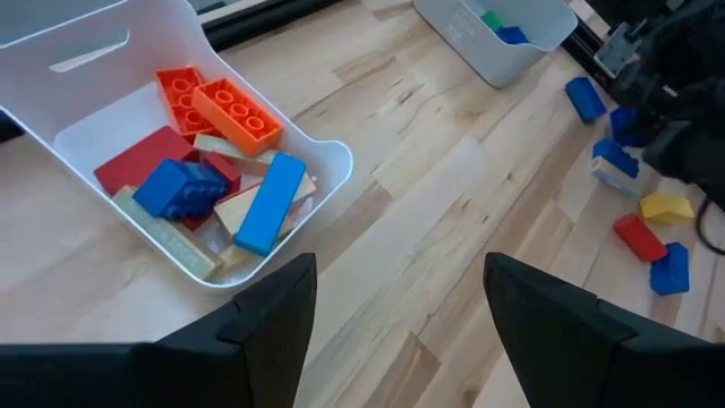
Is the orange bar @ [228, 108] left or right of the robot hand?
Left for the orange bar @ [228, 108].
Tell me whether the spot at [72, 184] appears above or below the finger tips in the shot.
The spot at [72, 184] appears above the finger tips in the shot.
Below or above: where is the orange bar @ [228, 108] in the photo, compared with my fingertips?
The orange bar @ [228, 108] appears above the fingertips in the photo.
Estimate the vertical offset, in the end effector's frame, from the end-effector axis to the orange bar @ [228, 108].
Shift 30 millimeters up.
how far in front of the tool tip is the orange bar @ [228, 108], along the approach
The orange bar @ [228, 108] is 203 millimeters ahead.
